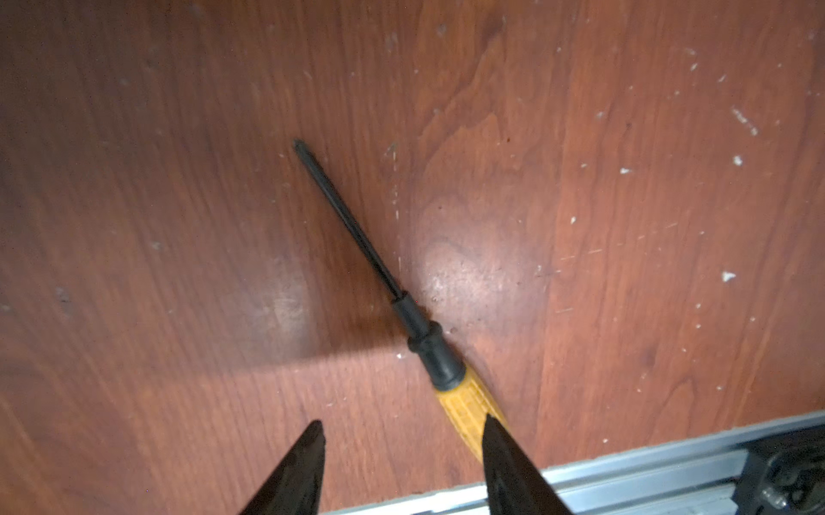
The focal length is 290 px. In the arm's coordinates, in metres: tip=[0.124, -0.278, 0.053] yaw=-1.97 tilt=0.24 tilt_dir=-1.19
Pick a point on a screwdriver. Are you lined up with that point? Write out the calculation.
Screwdriver: pixel (462, 394)
Spot straight below the gripper: (392, 349)
Gap right in the image ~ 0.027 m
Gap up in the image ~ -0.010 m
Image right, in the arm's axes = (cos(yaw), sin(yaw)) = (cos(-1.97), sin(-1.97)) = (-0.389, -0.921)
Image up, in the arm's axes = (-sin(yaw), cos(yaw)) = (0.921, -0.389)
Move = gap right * image right + gap up * image up = 0.027 * (-0.389, -0.921) + (-0.010) * (0.921, -0.389) = (-0.020, -0.021) m
Goal = tip + move = (0.124, -0.278) + (-0.020, -0.021) = (0.104, -0.299) m
Distance to move = sqrt((-0.020)**2 + (-0.021)**2) = 0.029 m
Lined up (within 0.02 m)? 0.029 >= 0.02, so no
